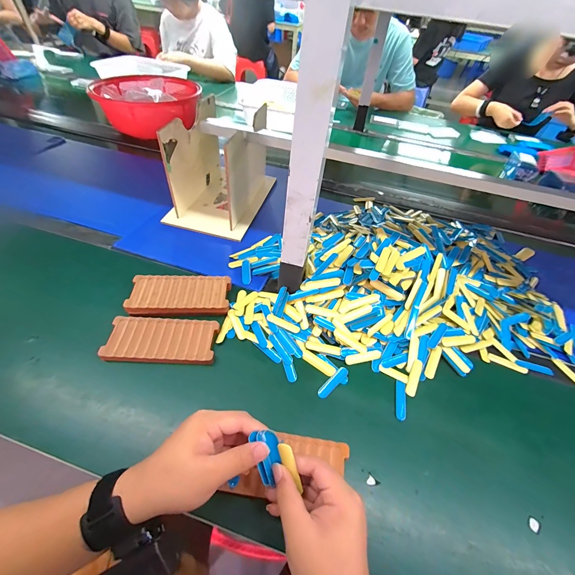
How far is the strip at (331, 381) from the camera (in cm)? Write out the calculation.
Edges: (347, 369), (320, 398)
Actual size ≈ 6.2 cm
Size in pixels = √((347 − 320)² + (398 − 369)²) = 40 px
Focal length ≈ 290 px
Distance = focal length × actual size / size in pixels = 290 × 6.2 / 40 = 45.0 cm
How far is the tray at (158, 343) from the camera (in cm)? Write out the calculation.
Edges: (98, 350), (214, 354)
Actual size ≈ 19.2 cm
Size in pixels = √((214 − 98)² + (354 − 350)²) = 116 px
Distance = focal length × actual size / size in pixels = 290 × 19.2 / 116 = 48.0 cm
